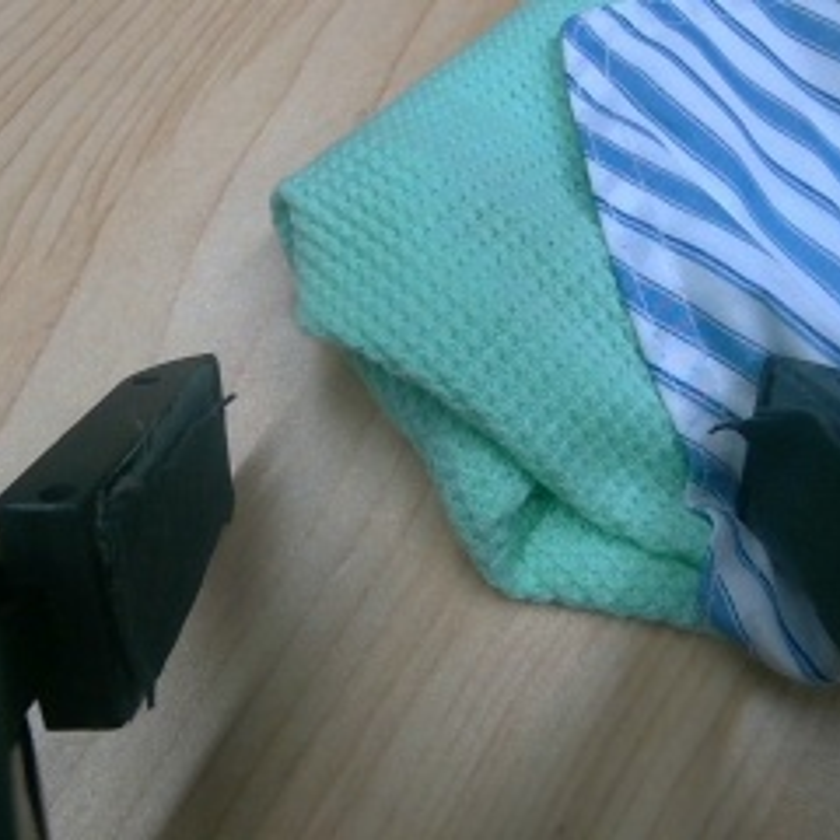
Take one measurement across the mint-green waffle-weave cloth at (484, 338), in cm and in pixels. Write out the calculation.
Actual span ~ 7.2 cm
Edge pixels: (427, 78), (542, 601)
Apparent span = sqrt((542 - 427)**2 + (601 - 78)**2) = 535 px
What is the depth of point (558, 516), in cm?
9.7
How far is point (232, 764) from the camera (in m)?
0.090
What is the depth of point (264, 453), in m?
0.106
